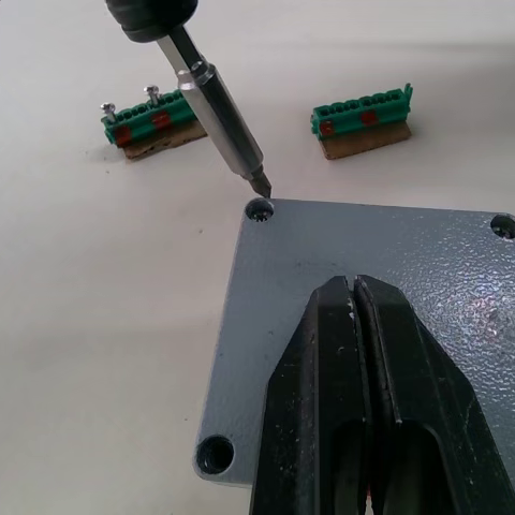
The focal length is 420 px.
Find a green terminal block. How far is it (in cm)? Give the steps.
Pixel: (347, 117)
Edges: (312, 126), (409, 101)
Span in pixels = √((409 − 312)² + (126 − 101)²) = 100 px
True span ≈ 4.4 cm
Distance = focal length × true span ÷ span in pixels = 420 × 4.4 ÷ 100 = 18.5 cm
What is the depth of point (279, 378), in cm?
7.4
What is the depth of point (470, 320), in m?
0.097
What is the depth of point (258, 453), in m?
0.061
